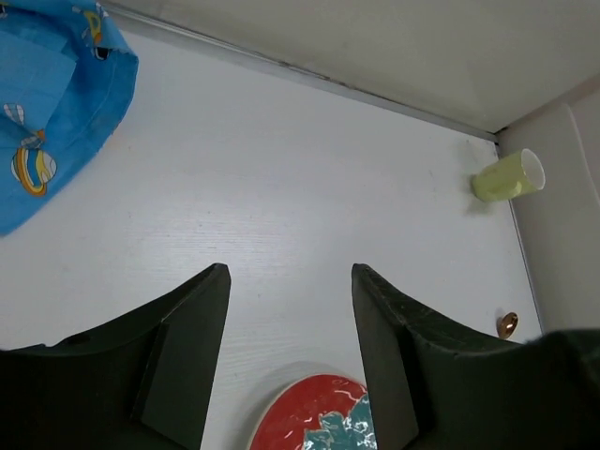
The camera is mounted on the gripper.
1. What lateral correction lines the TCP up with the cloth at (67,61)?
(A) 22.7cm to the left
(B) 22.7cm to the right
A
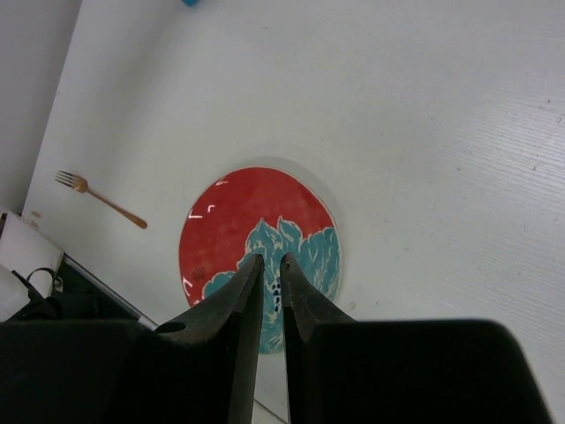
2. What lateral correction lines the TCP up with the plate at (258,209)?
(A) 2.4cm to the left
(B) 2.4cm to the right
A
